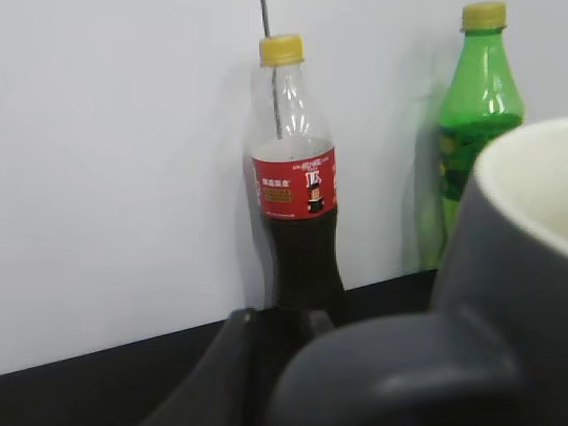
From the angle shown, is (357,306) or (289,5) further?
(357,306)

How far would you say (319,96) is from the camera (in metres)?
0.42

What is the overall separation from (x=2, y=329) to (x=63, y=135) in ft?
0.57

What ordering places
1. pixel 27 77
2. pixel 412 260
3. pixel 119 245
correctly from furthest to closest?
pixel 412 260
pixel 119 245
pixel 27 77

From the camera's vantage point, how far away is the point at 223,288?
0.46 meters

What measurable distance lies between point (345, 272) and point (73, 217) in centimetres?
24.1

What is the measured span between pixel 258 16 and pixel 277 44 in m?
0.04

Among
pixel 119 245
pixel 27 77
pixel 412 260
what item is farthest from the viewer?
pixel 412 260

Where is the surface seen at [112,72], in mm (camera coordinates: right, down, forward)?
(-125, -102, 374)

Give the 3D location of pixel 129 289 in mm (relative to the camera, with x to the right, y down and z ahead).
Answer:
(-132, 65, 438)

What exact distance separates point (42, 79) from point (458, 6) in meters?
0.33

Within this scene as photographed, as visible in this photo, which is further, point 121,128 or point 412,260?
point 412,260

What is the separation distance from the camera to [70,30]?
35.7cm

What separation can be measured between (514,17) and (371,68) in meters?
0.13

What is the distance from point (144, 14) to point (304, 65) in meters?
0.12

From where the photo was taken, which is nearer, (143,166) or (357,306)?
(143,166)

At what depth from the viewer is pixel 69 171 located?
392 mm

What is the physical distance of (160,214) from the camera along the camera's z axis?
1.383 feet

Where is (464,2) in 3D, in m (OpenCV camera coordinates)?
(0.144, -0.169, 0.424)

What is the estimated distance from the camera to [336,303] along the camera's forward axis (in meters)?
0.42

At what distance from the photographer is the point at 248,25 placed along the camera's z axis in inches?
15.23

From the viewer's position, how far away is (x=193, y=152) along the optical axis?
41.1 centimetres

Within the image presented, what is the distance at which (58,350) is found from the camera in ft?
1.45
